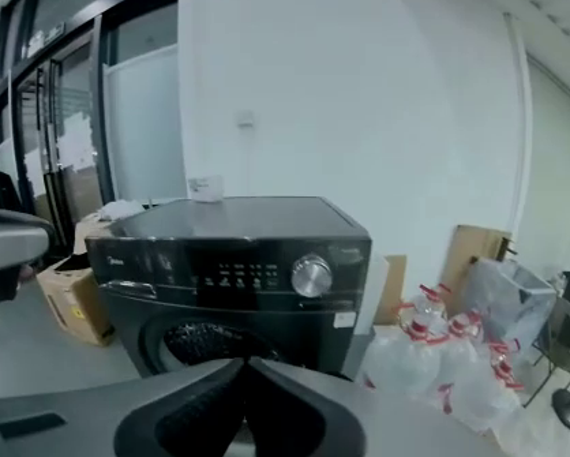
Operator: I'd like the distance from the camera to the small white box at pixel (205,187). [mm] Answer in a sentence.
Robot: The distance between the lens and the small white box at pixel (205,187) is 682 millimeters.
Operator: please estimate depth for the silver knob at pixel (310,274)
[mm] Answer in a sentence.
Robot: Relative to the camera, the silver knob at pixel (310,274) sits at a depth of 324 millimeters.
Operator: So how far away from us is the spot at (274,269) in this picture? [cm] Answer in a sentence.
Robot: From the lens, the spot at (274,269) is about 33.4 centimeters away.
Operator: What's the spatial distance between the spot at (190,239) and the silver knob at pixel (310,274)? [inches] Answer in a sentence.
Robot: A straight line from the spot at (190,239) to the silver knob at pixel (310,274) would be 8.3 inches long.
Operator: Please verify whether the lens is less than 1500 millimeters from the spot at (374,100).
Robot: yes
